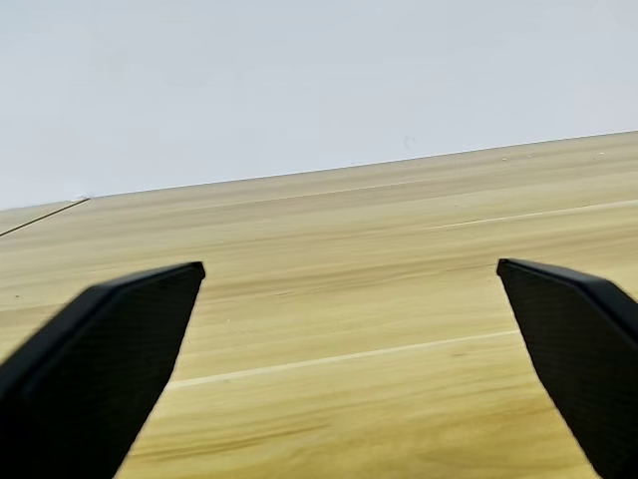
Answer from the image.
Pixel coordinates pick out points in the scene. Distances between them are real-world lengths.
(1) Calculate the distance from the point at column 153, row 228 to the point at column 95, row 15. Tell me briefly.
Solution: Just about 37.0 cm.
(2) between the point at column 526, row 59 and the point at column 153, row 228 which is further from camera
Answer in a sentence.
Solution: The point at column 526, row 59 sits farther back.
(3) Work out how far the point at column 144, row 64 is from the camera's viewpoint. Tell me briefly.
Solution: Maybe 52.2 cm.
(4) Who's closer to the camera, the point at column 220, row 273 or the point at column 95, row 15? Tell me briefly.
Solution: Closer: the point at column 220, row 273
(5) Guess how far the point at column 171, row 51 is from the lens. Answer in a sentence.
Solution: That's 52.2 cm.
(6) Estimate the camera's range to the point at column 188, row 221. Answer in a sentence.
Solution: It's 47.6 cm away.
